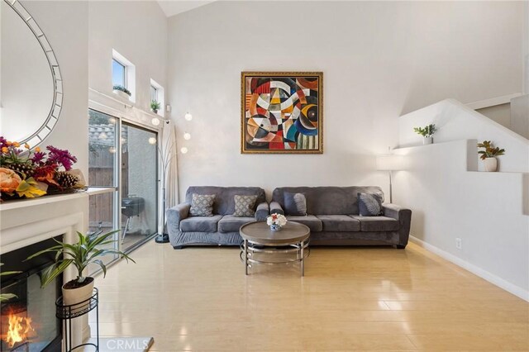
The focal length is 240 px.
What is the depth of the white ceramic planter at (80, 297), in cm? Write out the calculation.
Endpoints: (75, 279), (75, 313)
Physical size ≈ 20.0 cm
Apparent size = 313 - 279 = 34 px
Distance = focal length · physical size / apparent size = 240 · 20.0 / 34 = 141.2 cm
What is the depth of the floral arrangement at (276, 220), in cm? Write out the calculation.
Endpoints: (266, 219), (287, 220)
Physical size ≈ 26.4 cm
Apparent size = √((287 - 266)² + (220 - 219)²) = 21 px
Distance = focal length · physical size / apparent size = 240 · 26.4 / 21 = 301.7 cm
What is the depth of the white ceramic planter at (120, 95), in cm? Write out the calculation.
Endpoints: (112, 90), (130, 99)
Physical size ≈ 26.1 cm
Apparent size = √((130 - 112)² + (99 - 90)²) = 20 px
Distance = focal length · physical size / apparent size = 240 · 26.1 / 20 = 313.2 cm
